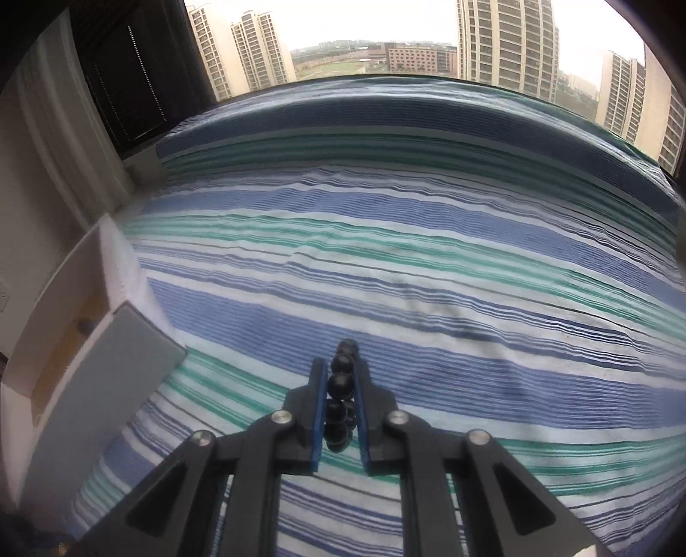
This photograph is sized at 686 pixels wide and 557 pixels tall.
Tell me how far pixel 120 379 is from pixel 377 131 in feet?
1.59

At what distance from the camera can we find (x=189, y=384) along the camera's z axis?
0.765ft

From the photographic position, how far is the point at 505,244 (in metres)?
0.28

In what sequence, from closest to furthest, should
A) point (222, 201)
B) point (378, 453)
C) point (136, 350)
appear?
point (378, 453) → point (136, 350) → point (222, 201)

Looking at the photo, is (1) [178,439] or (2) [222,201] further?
(2) [222,201]

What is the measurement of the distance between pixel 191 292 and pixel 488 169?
18.92 inches

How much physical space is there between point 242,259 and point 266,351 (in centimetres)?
14.0

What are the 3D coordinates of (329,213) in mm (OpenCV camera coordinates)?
(-13, -112, 352)

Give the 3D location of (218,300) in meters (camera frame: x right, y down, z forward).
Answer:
(-0.145, 0.007, 0.293)

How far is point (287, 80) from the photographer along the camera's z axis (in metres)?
0.45

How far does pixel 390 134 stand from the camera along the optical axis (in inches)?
14.33

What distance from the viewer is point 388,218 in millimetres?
330

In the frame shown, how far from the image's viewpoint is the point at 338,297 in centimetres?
27.2

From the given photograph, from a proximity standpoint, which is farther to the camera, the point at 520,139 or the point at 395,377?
the point at 520,139

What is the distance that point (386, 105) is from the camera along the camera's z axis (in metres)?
0.33

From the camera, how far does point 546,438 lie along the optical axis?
15.4 centimetres

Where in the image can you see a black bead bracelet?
[341, 381]

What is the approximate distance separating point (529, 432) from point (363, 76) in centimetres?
62.6
